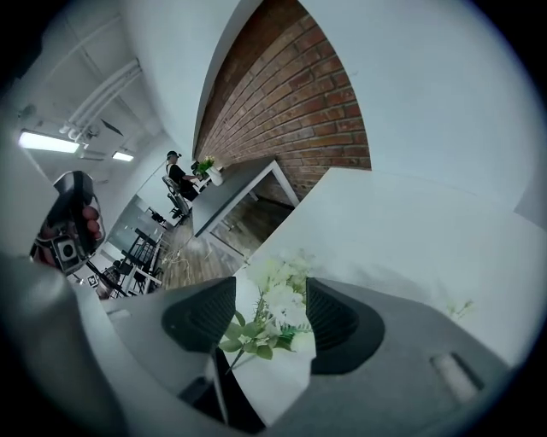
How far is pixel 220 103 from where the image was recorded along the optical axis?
813 mm

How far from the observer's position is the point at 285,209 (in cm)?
173.4

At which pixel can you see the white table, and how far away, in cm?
[385,231], 21.2 cm

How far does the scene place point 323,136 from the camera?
1.767 feet

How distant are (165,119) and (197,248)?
2858mm

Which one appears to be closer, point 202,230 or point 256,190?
point 202,230

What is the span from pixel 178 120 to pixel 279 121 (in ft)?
5.92

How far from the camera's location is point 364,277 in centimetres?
18.7

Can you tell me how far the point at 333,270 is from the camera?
22.7 centimetres

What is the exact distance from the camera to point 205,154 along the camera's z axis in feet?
8.45

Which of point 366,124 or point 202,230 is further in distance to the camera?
point 202,230

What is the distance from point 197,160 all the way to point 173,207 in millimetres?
2336

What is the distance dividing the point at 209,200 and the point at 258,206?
1060 mm

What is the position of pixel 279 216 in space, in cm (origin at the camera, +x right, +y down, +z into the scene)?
(11.7, -1.4, 171.3)

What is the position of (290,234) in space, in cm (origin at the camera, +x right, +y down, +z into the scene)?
(5.4, 4.6, 34.6)

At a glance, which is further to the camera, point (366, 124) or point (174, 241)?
point (174, 241)

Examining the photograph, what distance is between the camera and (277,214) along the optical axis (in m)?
1.77

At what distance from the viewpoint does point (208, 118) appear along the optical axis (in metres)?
1.12
